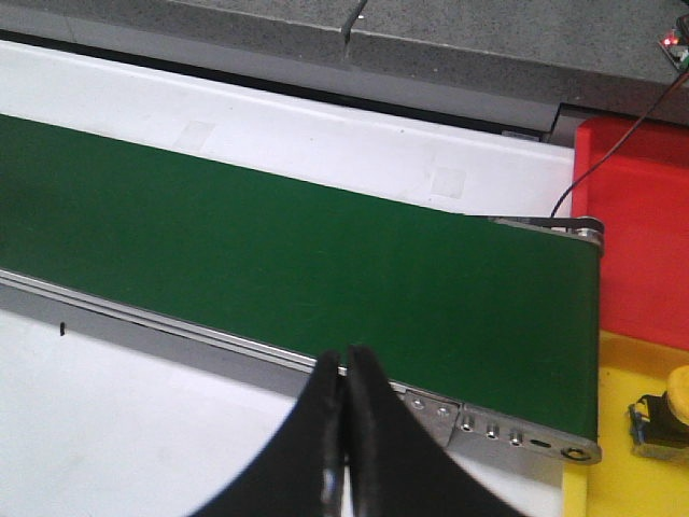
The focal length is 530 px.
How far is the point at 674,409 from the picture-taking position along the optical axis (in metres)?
0.32

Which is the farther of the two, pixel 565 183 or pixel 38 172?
pixel 565 183

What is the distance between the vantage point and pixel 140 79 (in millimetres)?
648

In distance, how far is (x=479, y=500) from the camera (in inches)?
2.48

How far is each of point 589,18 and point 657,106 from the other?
0.12 metres

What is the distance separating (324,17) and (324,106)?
0.10 metres

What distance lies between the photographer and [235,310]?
356 millimetres

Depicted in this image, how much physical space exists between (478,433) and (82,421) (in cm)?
27.5

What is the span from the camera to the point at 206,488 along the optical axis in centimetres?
35.4

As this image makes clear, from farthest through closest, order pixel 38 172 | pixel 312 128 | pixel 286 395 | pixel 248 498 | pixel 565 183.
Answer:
1. pixel 312 128
2. pixel 565 183
3. pixel 38 172
4. pixel 286 395
5. pixel 248 498

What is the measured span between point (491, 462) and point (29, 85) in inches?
25.32

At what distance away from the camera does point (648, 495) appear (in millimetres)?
349

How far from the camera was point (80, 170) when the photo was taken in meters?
0.45

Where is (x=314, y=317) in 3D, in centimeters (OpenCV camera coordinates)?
(-1.8, 4.7, 35.3)

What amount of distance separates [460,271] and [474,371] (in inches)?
2.93

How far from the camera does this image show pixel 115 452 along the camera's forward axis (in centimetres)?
36.9

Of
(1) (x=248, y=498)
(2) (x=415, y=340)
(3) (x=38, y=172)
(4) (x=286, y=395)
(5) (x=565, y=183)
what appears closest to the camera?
(1) (x=248, y=498)

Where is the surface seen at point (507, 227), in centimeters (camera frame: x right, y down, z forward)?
(12.4, -1.4, 39.8)

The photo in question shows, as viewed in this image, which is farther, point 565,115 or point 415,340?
point 565,115

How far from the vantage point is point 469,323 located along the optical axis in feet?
1.15

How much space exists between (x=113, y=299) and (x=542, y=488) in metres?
0.31

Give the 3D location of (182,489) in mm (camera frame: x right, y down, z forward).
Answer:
(-105, 161, 353)

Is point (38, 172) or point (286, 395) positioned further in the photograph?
point (38, 172)
